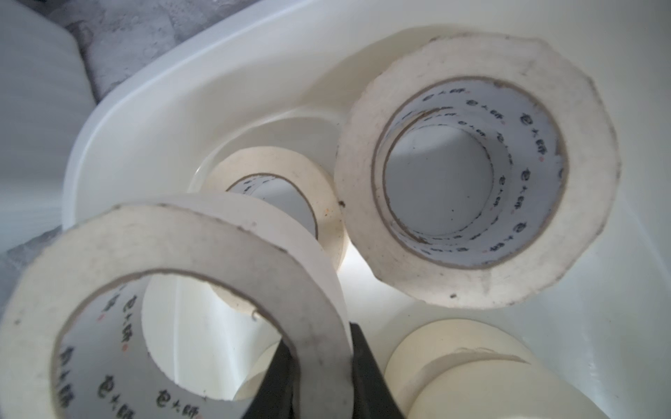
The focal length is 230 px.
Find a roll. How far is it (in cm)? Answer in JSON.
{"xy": [483, 109], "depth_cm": 13.2}
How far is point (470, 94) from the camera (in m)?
0.12
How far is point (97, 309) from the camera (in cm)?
7.4
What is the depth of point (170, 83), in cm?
13.2
